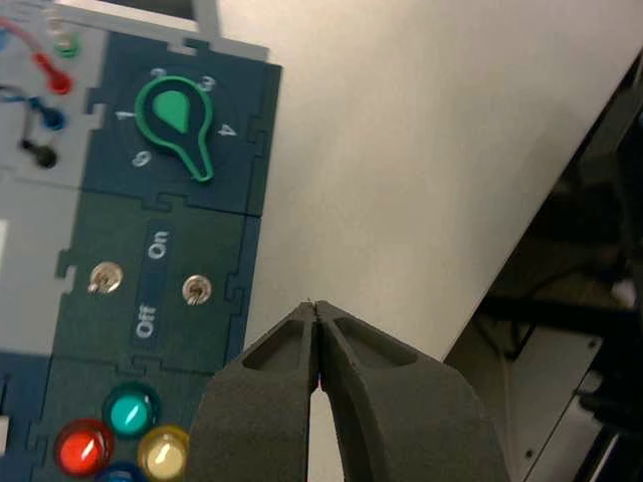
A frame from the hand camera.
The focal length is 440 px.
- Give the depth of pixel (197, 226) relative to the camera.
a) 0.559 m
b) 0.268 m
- b
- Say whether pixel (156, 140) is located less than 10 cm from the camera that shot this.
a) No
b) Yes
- a
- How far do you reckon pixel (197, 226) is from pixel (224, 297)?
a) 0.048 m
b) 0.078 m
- a
